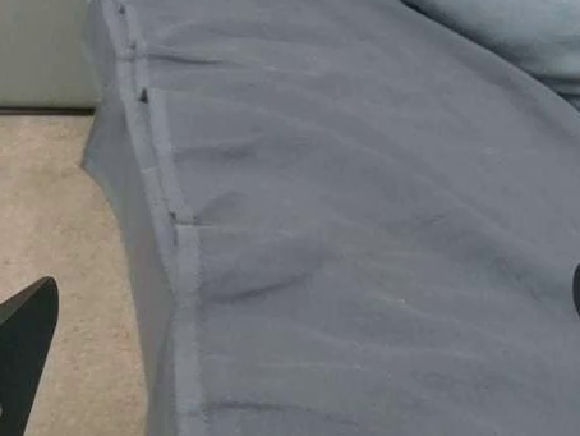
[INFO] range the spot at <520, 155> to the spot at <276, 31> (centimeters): 25.5
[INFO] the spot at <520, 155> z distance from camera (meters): 0.463
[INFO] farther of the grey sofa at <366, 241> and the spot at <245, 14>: spot at <245, 14>
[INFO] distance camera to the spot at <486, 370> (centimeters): 27.4
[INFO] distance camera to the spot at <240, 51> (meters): 0.544
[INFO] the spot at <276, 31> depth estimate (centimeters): 61.1
